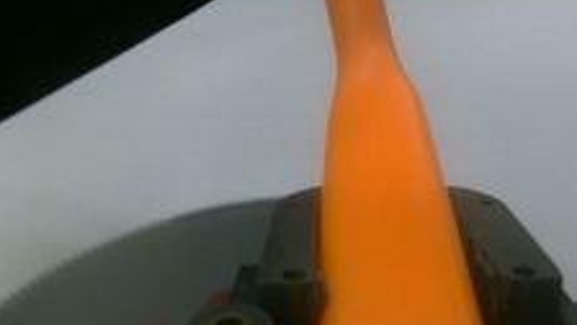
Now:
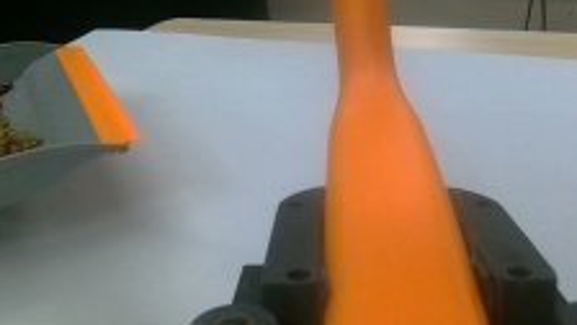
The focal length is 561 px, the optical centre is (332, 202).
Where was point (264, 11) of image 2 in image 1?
out of view
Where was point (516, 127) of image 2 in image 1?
out of view
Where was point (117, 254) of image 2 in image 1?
hidden
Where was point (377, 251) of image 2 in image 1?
moved
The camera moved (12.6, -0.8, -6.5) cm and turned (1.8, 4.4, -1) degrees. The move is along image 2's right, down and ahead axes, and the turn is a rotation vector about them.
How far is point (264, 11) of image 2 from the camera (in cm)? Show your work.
In image 1: out of view, so can't triangulate
Depth ≈ 144.1 cm
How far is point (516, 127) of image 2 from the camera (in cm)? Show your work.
In image 1: out of view, so can't triangulate
Depth ≈ 30.5 cm
